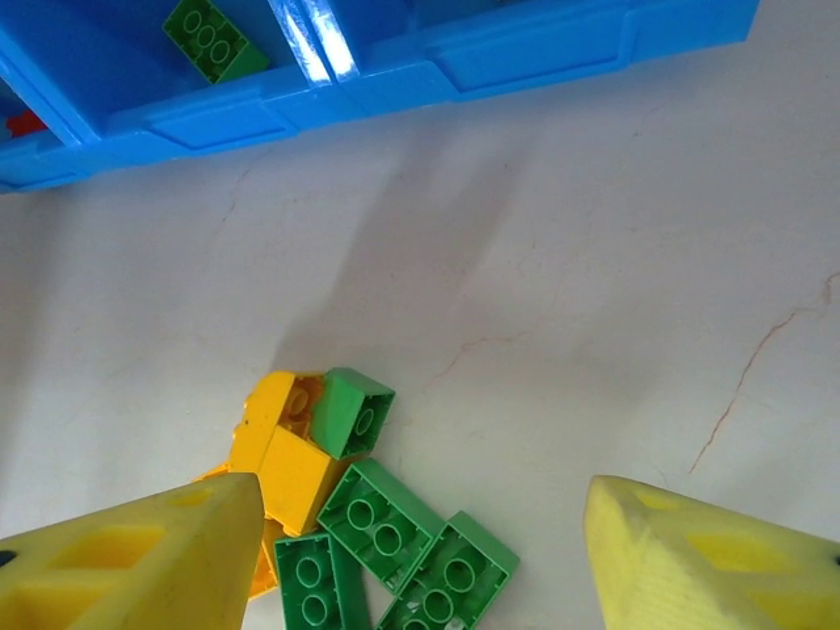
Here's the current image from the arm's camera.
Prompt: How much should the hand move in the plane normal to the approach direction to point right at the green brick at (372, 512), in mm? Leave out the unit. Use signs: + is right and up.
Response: (-22, -104)

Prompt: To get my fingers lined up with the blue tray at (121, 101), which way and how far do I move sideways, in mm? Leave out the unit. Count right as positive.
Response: -163

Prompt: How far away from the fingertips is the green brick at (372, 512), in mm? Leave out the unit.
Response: 140

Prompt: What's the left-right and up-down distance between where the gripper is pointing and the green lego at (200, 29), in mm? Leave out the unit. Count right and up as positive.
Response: (-128, 87)

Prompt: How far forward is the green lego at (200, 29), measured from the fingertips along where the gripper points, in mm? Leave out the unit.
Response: 264

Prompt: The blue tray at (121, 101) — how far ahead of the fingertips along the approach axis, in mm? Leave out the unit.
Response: 228

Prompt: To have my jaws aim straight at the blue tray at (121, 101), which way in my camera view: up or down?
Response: up

